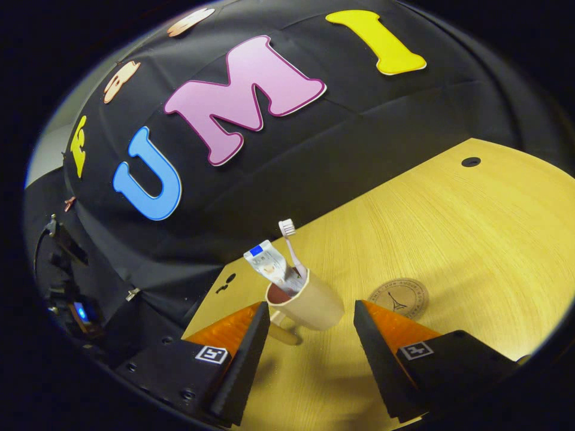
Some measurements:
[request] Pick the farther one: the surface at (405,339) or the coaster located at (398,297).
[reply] the coaster located at (398,297)
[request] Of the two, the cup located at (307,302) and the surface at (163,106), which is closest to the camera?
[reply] the cup located at (307,302)
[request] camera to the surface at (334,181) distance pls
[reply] 0.515 m
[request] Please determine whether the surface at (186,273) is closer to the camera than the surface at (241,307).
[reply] no
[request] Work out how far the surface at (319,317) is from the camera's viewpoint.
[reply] 0.234 m
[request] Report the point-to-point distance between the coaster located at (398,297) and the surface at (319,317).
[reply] 0.114 m
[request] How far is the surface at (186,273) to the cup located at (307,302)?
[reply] 0.693 m
